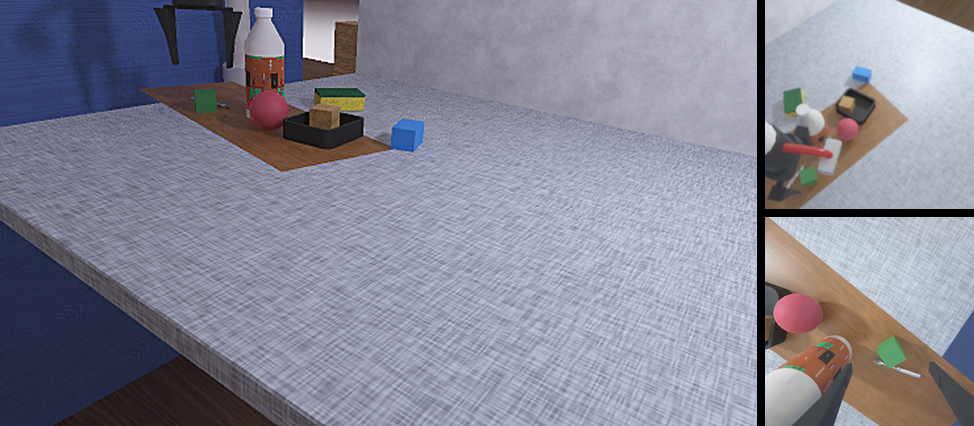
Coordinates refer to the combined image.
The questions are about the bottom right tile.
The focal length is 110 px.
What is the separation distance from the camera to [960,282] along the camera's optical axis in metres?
0.188

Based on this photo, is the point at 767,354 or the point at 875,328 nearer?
the point at 875,328

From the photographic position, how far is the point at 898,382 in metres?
0.241

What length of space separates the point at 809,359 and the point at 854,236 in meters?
0.207

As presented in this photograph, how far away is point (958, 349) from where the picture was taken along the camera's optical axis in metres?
0.478

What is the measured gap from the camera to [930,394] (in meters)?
0.235

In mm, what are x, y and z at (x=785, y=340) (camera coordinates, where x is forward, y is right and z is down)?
(259, -174, 40)

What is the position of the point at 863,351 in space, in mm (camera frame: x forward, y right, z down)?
(239, -11, 62)

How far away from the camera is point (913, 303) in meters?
0.206

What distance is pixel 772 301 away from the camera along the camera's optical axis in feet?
0.796

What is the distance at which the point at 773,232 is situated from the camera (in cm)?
21.9

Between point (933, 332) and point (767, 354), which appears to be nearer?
point (933, 332)

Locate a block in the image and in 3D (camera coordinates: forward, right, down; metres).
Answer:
(891, 352), at (0.192, 0.039, 0.053)

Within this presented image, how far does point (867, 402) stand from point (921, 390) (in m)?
0.122

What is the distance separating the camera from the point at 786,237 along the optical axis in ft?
0.714

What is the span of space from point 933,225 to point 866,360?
0.272 meters

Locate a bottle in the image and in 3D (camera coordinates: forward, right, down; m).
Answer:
(794,384), at (0.113, -0.068, 0.059)

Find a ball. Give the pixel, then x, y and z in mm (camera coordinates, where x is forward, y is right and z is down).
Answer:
[798,313], at (175, -101, -11)

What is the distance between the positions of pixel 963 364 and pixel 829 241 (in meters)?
0.582

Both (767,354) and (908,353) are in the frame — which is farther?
(767,354)
